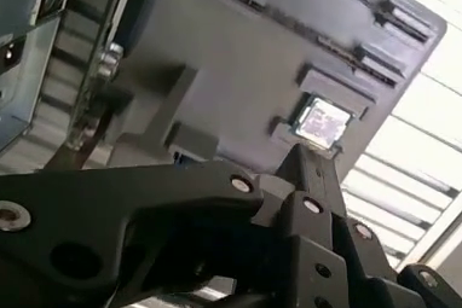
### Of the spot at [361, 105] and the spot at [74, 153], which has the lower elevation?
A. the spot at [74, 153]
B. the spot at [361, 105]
B

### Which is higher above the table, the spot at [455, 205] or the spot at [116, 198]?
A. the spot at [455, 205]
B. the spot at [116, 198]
B

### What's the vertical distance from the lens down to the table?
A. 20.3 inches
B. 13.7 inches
B

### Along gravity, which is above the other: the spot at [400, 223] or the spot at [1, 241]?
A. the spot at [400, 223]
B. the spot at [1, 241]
B

